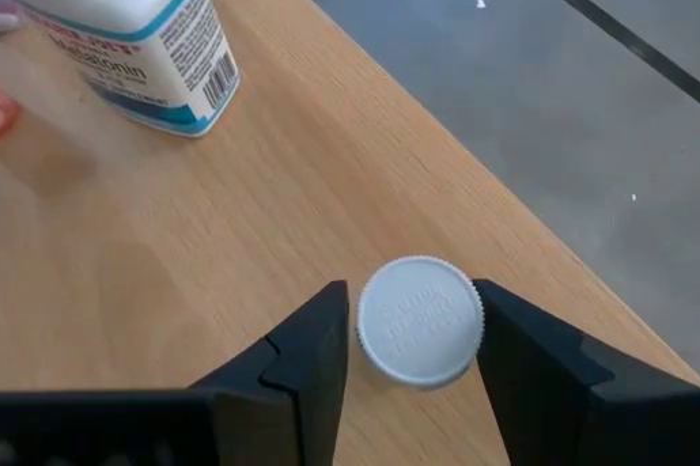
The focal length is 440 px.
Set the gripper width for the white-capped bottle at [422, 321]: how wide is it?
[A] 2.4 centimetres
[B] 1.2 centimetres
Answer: A
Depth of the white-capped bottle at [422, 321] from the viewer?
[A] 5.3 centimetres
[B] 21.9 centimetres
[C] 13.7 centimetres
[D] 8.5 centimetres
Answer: D
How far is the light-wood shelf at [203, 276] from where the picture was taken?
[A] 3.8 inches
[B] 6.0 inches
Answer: B
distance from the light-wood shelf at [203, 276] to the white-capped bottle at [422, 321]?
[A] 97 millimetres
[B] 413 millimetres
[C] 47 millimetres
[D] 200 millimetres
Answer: A
